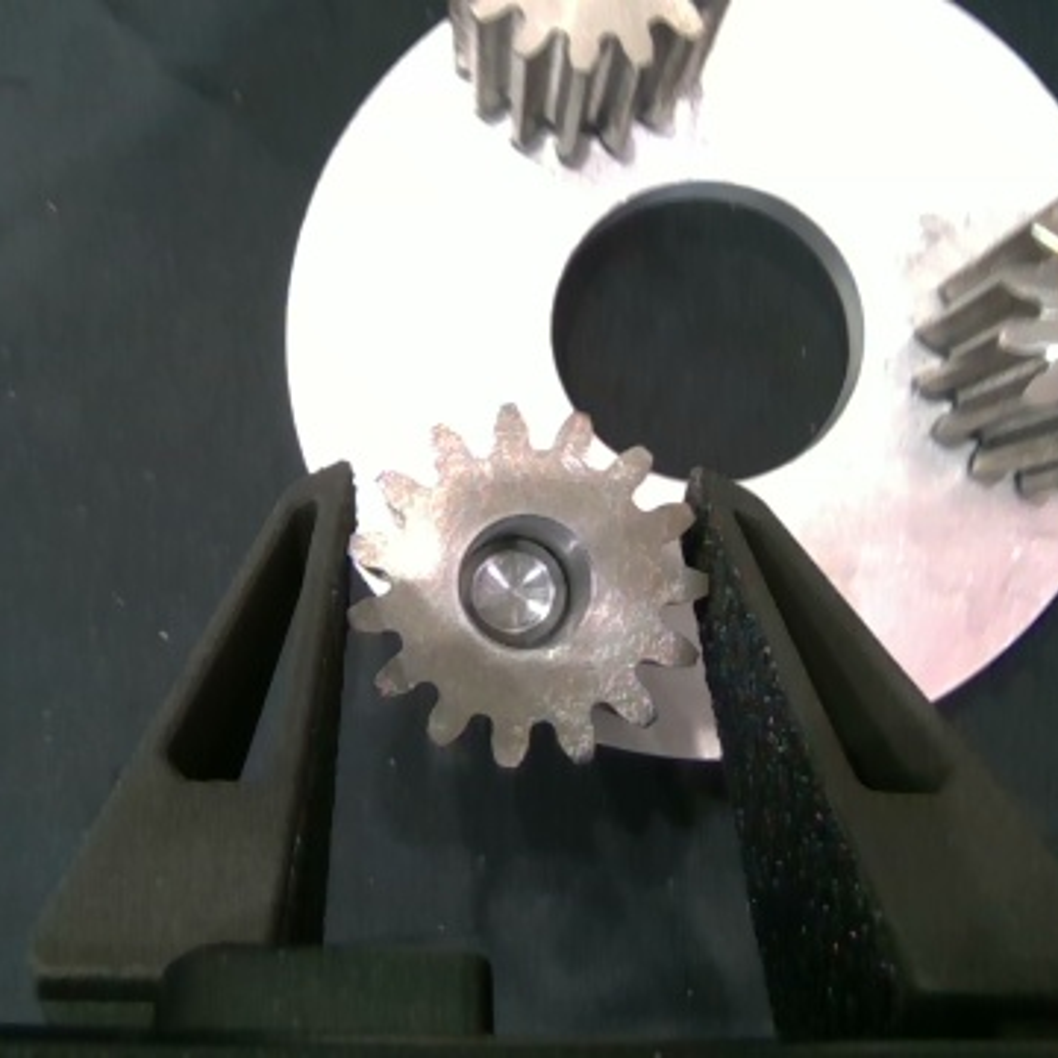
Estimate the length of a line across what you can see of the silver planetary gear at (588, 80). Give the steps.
Actual size ≈ 3.7 cm
Opposite edges: (474, 80), (695, 80)
Apparent size = 695 - 474 = 221 px
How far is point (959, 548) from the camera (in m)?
0.155
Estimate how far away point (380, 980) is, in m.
0.060
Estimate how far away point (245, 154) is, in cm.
17.3
